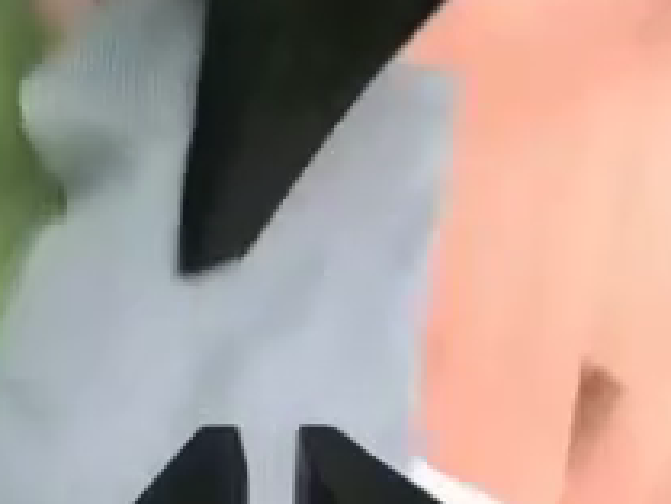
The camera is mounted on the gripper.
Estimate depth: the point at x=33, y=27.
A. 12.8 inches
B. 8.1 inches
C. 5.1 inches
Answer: B
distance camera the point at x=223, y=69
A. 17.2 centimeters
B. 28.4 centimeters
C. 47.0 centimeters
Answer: A
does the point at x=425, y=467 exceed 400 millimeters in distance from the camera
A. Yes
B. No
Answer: B
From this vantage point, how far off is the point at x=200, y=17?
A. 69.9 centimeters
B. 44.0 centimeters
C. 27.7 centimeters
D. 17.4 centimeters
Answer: D
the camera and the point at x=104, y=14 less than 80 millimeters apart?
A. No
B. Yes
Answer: A
